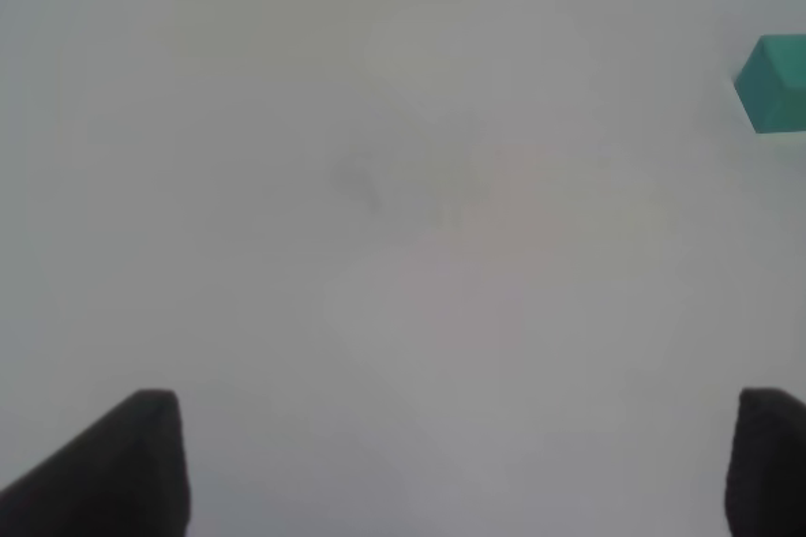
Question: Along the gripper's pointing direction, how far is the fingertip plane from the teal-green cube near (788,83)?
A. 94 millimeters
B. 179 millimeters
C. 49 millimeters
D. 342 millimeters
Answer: D

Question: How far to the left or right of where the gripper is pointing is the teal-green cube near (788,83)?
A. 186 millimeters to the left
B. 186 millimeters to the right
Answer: B

